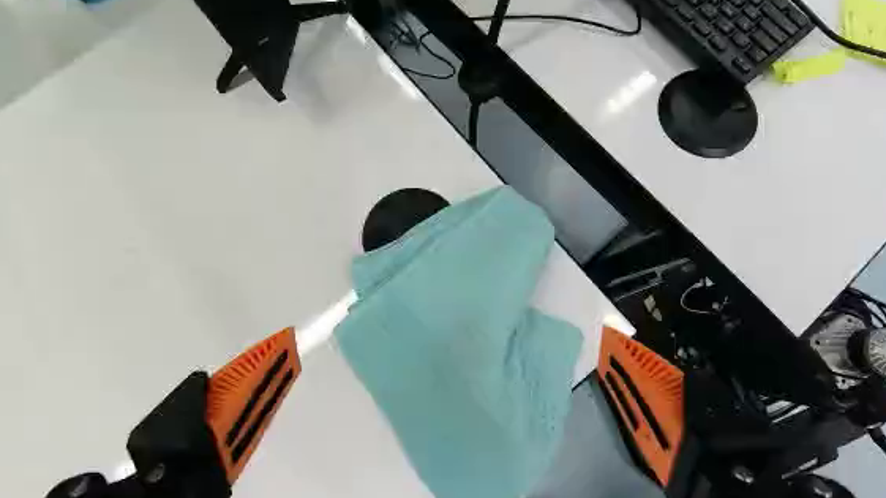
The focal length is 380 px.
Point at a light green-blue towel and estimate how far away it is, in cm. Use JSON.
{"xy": [468, 334], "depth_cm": 28.7}
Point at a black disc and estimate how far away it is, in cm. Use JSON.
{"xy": [403, 218], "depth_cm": 34.2}
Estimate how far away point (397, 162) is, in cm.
35.5
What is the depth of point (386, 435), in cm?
30.5
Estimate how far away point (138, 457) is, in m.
0.101
